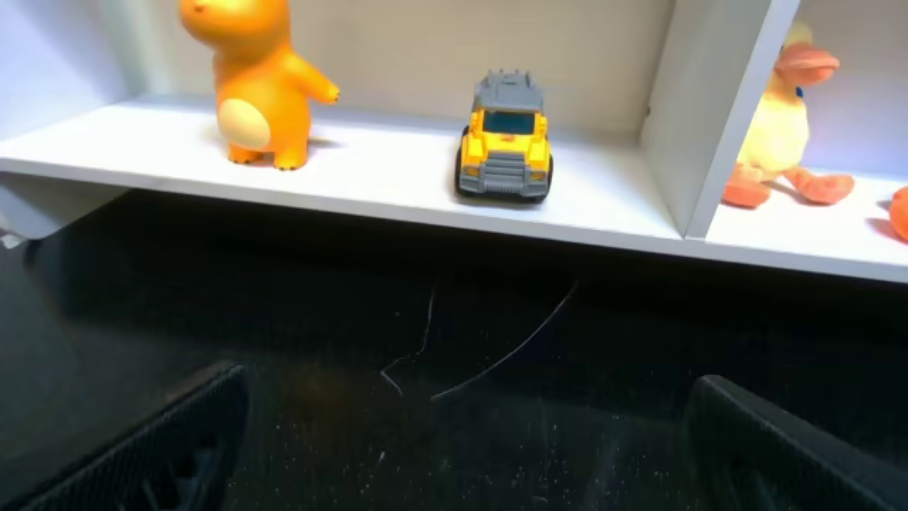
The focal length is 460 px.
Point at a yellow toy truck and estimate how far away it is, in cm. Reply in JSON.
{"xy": [505, 163], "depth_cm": 28.4}
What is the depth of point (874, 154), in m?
0.38
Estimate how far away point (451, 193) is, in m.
0.32
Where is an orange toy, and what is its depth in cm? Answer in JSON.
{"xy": [266, 80], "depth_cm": 30.8}
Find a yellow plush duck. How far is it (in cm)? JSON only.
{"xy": [773, 148], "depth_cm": 31.7}
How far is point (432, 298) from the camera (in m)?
0.37
